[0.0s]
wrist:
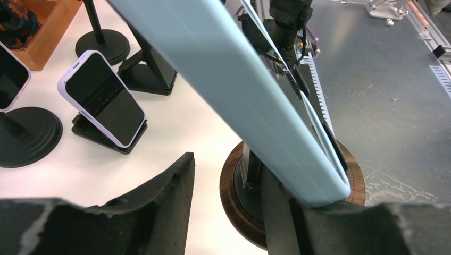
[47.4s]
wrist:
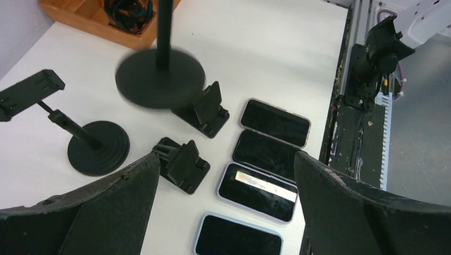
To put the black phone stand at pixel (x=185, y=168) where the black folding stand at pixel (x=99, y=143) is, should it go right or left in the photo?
left
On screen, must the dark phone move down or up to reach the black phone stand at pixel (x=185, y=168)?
down
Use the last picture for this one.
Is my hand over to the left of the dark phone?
yes
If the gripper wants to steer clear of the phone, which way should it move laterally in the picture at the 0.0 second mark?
right
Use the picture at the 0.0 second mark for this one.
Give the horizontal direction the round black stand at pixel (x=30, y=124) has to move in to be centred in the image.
right
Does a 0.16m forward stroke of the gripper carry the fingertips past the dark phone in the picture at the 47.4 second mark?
no
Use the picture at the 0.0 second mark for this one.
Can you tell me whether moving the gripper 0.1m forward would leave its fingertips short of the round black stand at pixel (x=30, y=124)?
yes
